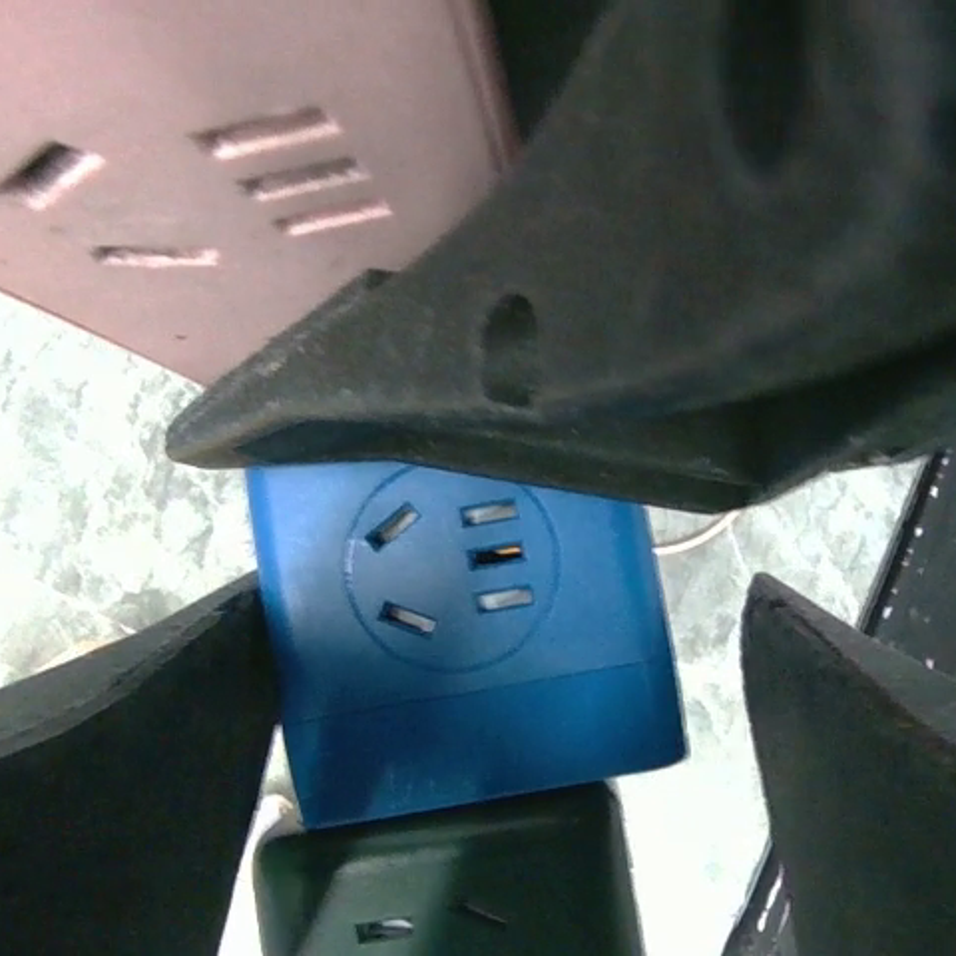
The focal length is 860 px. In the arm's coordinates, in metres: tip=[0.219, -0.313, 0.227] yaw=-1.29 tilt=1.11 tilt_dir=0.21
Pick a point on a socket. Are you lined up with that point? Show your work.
Socket: pixel (465, 608)
Spot straight below the gripper: (518, 584)
Error right in the image ≈ -0.010 m
Error up in the image ≈ -0.006 m
Image right, in the arm's axes = (cos(yaw), sin(yaw)) = (cos(-1.29), sin(-1.29)) = (0.277, -0.961)
Image up, in the arm's axes = (-sin(yaw), cos(yaw)) = (0.961, 0.277)
Move = error right * image right + error up * image up = -0.010 * (0.277, -0.961) + (-0.006) * (0.961, 0.277) = (-0.009, 0.008) m
Goal = tip + move = (0.219, -0.313) + (-0.009, 0.008) = (0.210, -0.305) m
Length of the move = sqrt((-0.009)^2 + 0.008^2) = 0.012 m
Lined up (within 0.02 m)? 0.012 < 0.02, so yes
